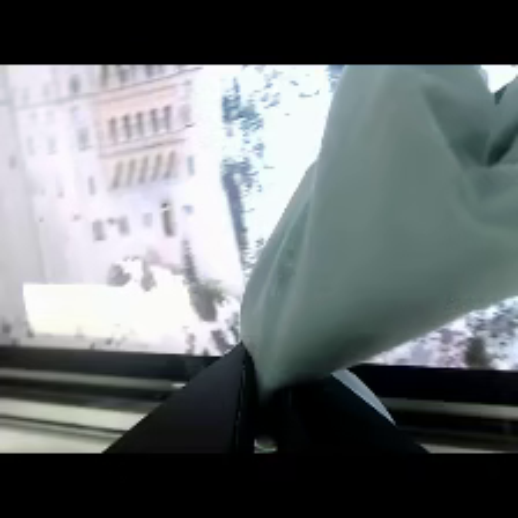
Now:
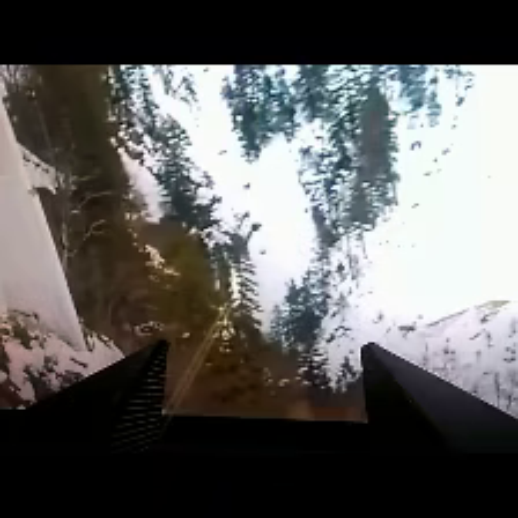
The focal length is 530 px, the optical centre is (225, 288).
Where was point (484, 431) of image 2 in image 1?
on the gripper
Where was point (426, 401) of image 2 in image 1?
on the gripper
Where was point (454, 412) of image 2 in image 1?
on the gripper
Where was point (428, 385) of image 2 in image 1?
on the gripper
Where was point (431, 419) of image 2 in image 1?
on the gripper
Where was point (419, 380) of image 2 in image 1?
on the gripper
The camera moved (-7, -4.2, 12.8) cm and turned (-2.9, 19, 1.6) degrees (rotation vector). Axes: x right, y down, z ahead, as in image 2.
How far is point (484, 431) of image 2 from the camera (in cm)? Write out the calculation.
Match in image 1: it moves with the camera, so can't triangulate
Depth ≈ 11.2 cm
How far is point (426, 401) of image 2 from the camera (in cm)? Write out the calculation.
Match in image 1: it moves with the camera, so can't triangulate
Depth ≈ 13.6 cm
